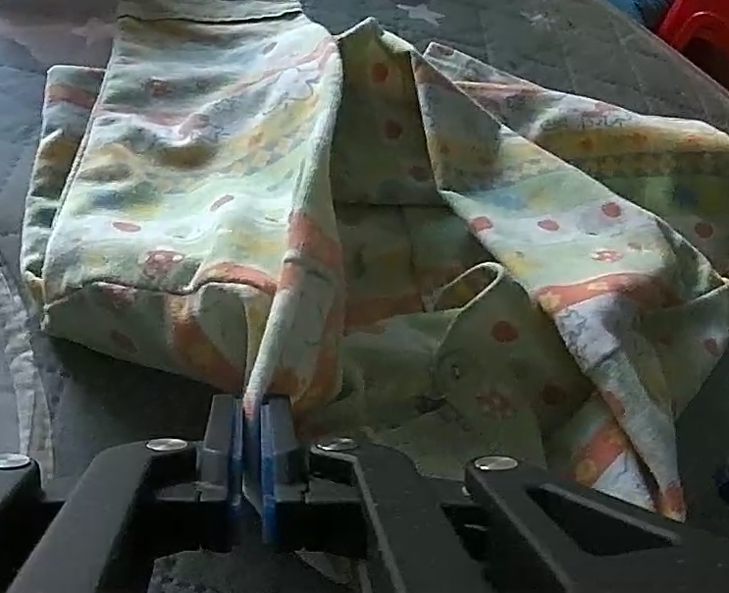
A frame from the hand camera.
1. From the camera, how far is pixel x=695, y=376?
27.9 cm.
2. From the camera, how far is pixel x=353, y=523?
10.1 cm.
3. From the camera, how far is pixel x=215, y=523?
10.0 cm.
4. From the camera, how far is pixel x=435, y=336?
23.3 cm.
